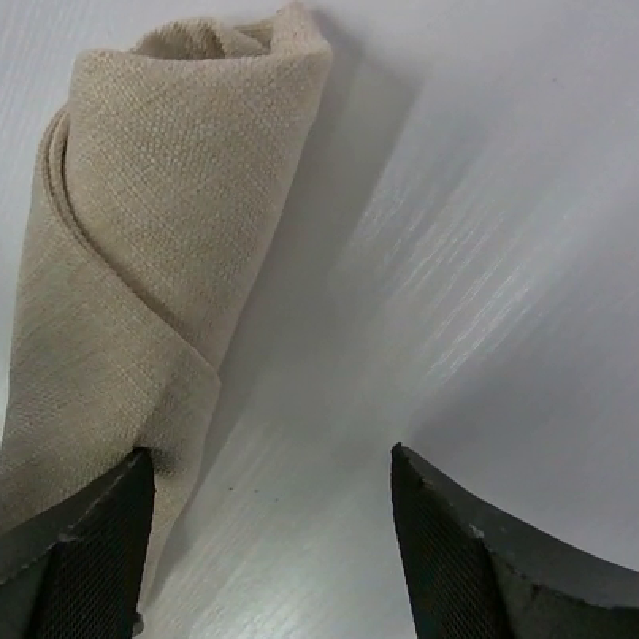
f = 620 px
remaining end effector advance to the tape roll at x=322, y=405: no tape roll in view
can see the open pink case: 0
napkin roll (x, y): x=157, y=222
